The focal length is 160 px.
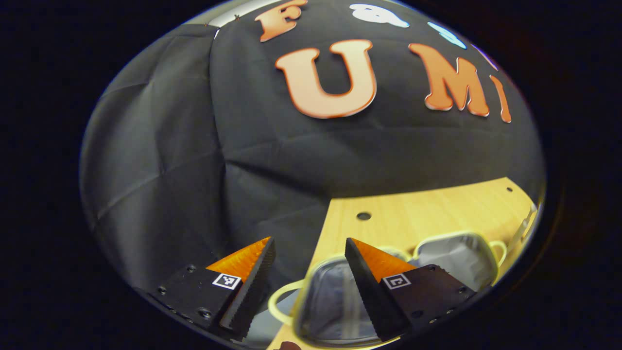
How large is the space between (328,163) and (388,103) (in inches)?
13.47

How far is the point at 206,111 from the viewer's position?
51.1cm

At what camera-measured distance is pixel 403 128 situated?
1.491 feet

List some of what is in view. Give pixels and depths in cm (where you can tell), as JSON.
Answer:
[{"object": "small pale-yellow suitcase", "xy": [335, 301]}, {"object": "wooden table", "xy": [412, 209], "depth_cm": 53.6}]

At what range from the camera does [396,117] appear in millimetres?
439

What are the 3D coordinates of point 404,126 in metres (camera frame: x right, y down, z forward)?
(0.333, -0.208, 0.449)

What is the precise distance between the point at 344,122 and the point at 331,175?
24.9cm

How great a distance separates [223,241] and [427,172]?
0.961 m

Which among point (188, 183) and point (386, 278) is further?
point (188, 183)

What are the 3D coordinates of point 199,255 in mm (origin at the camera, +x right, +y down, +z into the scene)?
(-459, 366, 447)

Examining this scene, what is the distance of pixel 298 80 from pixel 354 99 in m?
0.202

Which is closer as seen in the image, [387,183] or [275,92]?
[275,92]

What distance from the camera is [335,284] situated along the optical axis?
0.278 meters

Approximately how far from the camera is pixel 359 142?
0.528 meters

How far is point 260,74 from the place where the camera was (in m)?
0.433

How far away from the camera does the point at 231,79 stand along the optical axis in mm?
451

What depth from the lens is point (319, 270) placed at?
314mm

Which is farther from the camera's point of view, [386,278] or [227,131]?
[227,131]
